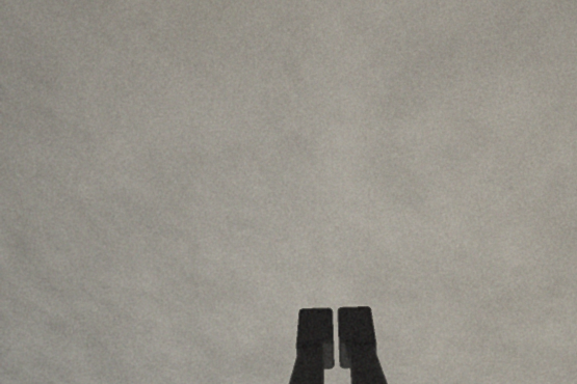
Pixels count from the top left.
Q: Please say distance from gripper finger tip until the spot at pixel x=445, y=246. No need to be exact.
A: 29 centimeters.
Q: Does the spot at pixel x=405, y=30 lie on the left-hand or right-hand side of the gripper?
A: Right.
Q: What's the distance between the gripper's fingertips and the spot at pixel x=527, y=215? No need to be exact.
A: 28 centimeters.
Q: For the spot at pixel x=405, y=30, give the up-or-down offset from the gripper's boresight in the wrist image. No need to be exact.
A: Up 6 centimeters.
